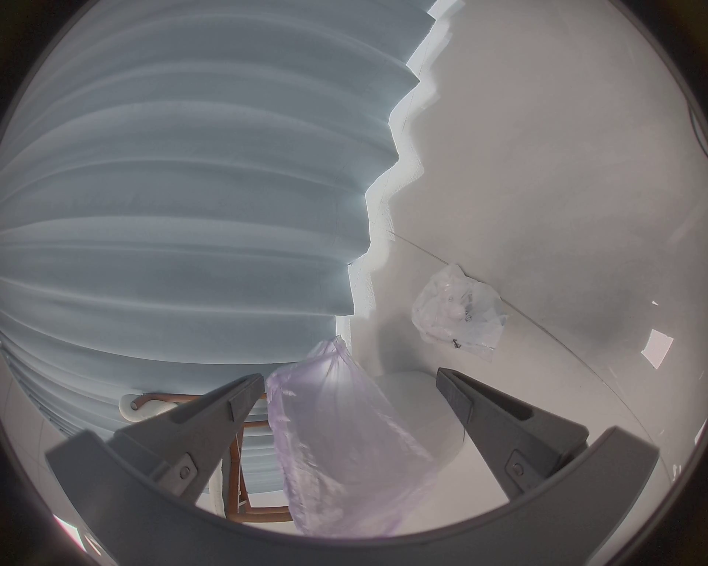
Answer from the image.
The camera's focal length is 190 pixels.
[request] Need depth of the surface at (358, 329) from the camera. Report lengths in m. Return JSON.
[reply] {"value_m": 0.524}
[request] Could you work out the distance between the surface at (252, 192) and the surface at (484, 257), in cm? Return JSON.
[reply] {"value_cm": 40.8}
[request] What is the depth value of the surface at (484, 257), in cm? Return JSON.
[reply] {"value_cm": 21.6}
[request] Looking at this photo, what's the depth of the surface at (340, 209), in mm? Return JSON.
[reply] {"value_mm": 396}
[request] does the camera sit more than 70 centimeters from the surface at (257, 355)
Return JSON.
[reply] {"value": false}
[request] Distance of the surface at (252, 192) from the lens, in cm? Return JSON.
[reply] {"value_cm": 32.1}
